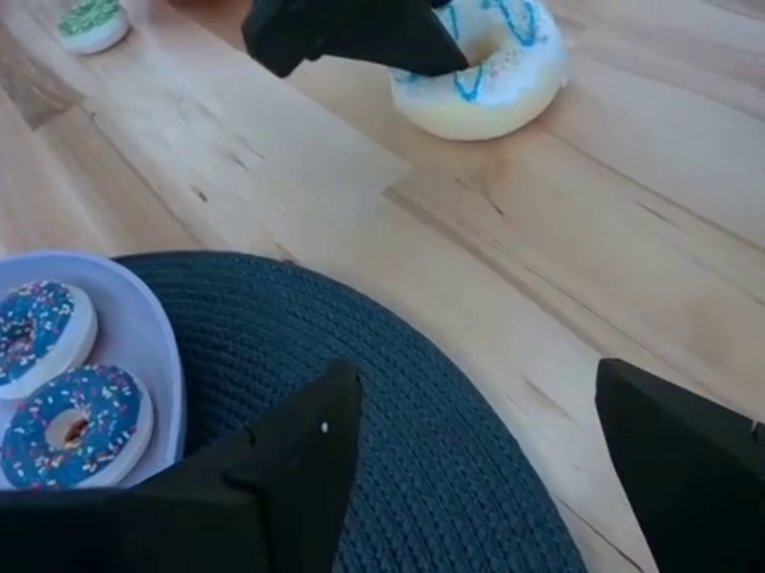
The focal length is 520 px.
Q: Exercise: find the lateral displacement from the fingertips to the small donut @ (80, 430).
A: The lateral shift required before the jaws line up with the small donut @ (80, 430) is 5.1 in to the left.
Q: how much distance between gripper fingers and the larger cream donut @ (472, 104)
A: The gap between the jaw tips and the larger cream donut @ (472, 104) is about 6.1 in.
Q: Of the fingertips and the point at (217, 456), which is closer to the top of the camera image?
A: The fingertips are nearer the top of the camera image than the point at (217, 456).
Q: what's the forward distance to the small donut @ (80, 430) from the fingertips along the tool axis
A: The forward offset of the small donut @ (80, 430) from the gripper's fingertips along the tool axis is 2.0 in.
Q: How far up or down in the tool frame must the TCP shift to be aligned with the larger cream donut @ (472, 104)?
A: The up/down move of the end effector in its own frame that lines it up with the larger cream donut @ (472, 104) is 2.0 in up.
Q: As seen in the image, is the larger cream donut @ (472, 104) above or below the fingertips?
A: In the image, the larger cream donut @ (472, 104) is above the fingertips.
